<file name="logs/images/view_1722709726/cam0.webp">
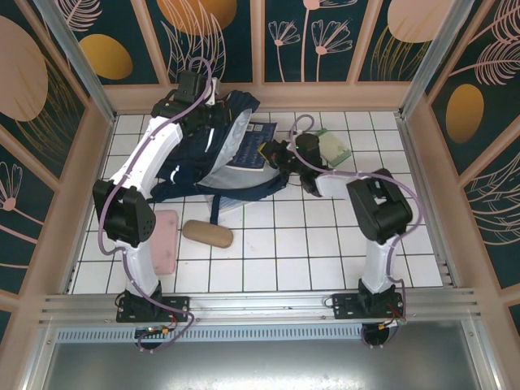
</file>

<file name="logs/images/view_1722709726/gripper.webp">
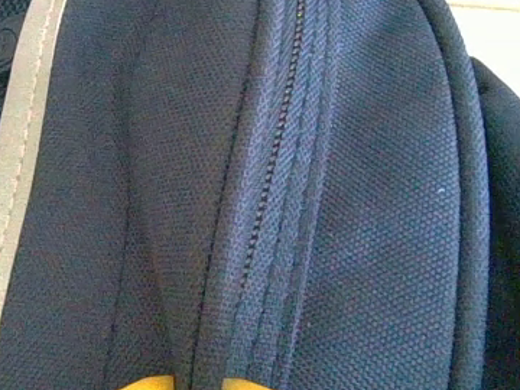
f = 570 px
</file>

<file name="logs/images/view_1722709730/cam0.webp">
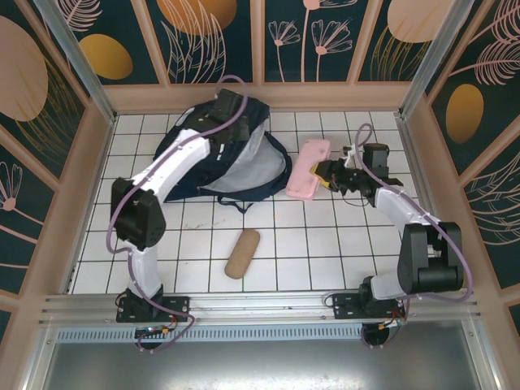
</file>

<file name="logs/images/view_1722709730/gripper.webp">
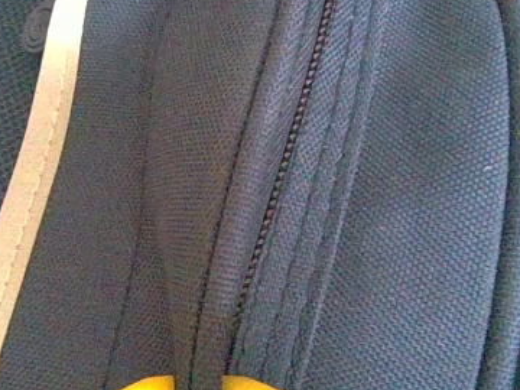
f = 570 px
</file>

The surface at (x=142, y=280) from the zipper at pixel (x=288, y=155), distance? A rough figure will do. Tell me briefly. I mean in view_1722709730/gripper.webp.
Looks like 4 cm.
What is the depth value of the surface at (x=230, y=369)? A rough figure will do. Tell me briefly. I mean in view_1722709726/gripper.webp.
Looks like 8 cm.
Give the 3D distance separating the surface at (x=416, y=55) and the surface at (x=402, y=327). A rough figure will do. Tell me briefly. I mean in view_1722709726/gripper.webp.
That's roughly 6 cm.
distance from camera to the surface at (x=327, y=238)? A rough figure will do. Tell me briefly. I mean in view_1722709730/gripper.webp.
Close to 10 cm.
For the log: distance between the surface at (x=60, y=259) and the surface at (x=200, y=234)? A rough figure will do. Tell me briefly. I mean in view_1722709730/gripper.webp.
roughly 4 cm
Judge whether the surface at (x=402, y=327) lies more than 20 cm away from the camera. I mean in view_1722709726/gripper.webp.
no
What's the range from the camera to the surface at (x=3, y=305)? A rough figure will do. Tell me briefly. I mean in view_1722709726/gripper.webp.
Estimated at 11 cm.
